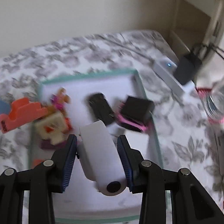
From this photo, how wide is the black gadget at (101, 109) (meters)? Roughly 0.034m
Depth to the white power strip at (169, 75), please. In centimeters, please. Roughly 27.3cm
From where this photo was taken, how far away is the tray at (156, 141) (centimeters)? Roughly 20.6cm
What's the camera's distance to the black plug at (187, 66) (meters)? Roughly 0.214m
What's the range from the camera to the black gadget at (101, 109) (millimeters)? Roughly 245mm
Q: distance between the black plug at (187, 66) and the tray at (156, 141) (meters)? Roughly 0.161m
